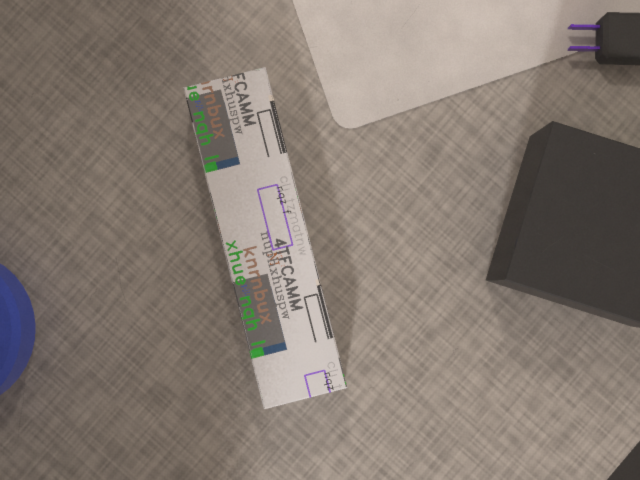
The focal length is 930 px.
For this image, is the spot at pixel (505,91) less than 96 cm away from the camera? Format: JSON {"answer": true}
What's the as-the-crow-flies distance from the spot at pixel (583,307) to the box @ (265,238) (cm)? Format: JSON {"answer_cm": 17.9}
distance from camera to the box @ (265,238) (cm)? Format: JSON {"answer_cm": 51.2}
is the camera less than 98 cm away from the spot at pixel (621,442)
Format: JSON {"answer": true}
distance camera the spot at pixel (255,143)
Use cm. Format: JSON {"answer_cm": 51.5}
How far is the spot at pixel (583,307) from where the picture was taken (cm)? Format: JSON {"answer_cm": 51.4}
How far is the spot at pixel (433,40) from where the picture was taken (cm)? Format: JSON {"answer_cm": 55.5}
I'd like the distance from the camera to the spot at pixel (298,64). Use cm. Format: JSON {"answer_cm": 55.6}
